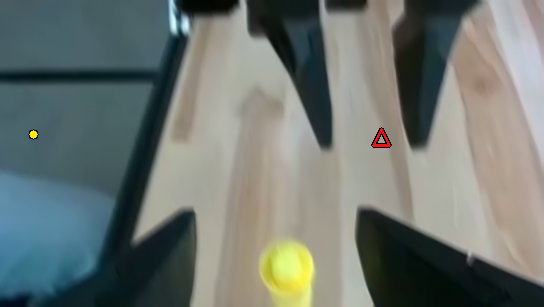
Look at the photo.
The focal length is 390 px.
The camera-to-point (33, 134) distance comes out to 137 cm.
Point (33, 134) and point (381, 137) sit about 143 cm from each other.
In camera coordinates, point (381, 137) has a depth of 29 cm.
